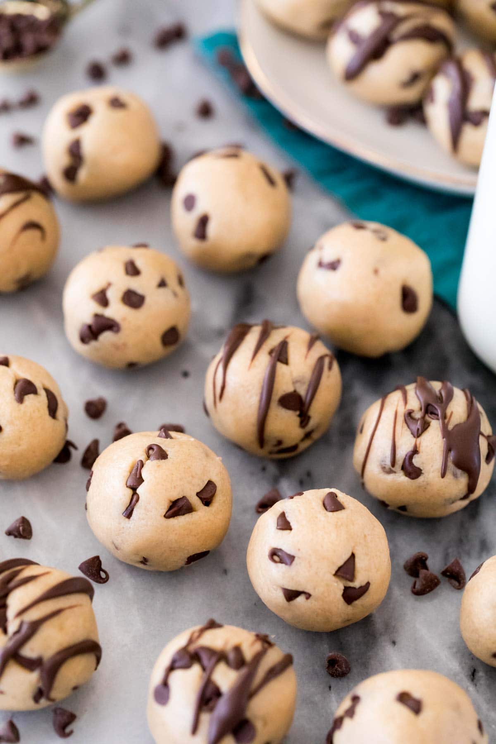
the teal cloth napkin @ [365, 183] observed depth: 36.7cm
